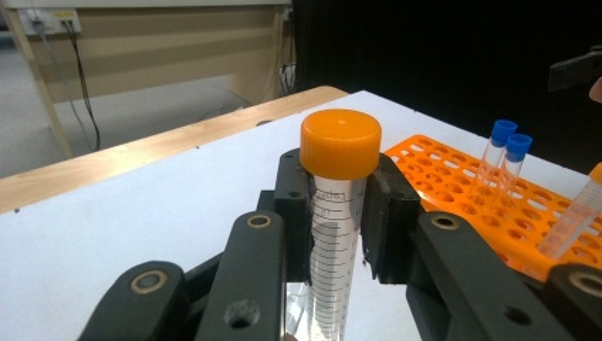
Looking through the camera, the tube at column 340, row 235 is about 9.9 cm away.
Looking through the camera, point column 141, row 100 is about 200.1 cm away.
Looking through the camera, point column 396, row 130 is about 52.0 cm away.
